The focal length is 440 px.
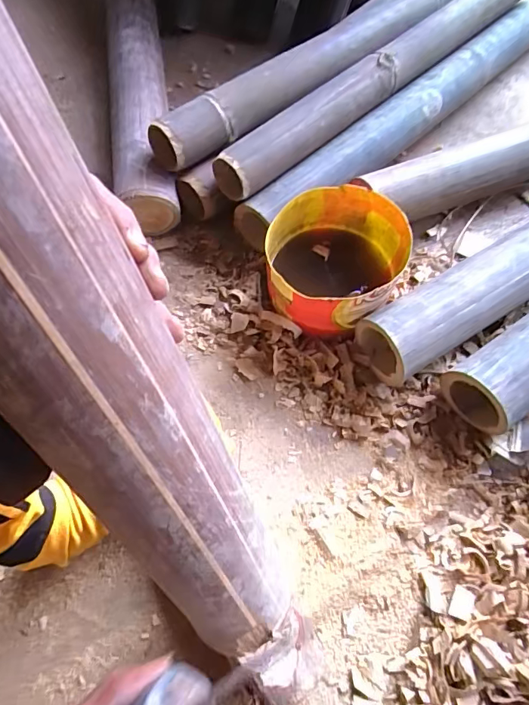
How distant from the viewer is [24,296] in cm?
13.6

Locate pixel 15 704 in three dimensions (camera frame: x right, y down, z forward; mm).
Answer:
(-208, 295, 367)

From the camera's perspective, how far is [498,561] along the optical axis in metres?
0.411

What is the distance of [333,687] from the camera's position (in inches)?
15.02

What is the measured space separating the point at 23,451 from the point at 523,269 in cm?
48.0

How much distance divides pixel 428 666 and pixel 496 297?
13.83 inches

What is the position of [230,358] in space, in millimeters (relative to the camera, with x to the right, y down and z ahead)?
(-39, 7, 500)

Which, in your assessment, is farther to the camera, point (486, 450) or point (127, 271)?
point (486, 450)

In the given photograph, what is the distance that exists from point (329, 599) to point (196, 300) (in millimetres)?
353

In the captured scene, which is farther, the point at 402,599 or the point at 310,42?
the point at 310,42

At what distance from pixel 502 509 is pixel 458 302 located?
21.0 centimetres

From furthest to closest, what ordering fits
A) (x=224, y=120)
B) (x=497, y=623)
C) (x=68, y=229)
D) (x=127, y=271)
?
(x=224, y=120) → (x=497, y=623) → (x=127, y=271) → (x=68, y=229)

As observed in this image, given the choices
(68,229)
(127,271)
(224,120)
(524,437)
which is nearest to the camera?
(68,229)

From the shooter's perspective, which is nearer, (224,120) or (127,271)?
(127,271)

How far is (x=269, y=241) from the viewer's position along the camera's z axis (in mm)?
485

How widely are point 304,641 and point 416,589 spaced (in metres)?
0.128

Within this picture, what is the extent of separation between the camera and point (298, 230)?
1.742ft

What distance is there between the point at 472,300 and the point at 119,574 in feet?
1.427

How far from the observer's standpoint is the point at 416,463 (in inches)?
18.06

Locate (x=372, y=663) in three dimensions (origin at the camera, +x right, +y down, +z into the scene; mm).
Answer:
(95, 276, 388)

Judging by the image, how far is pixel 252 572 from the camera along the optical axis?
0.866ft

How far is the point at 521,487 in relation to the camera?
43.7cm

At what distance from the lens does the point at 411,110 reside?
0.563m
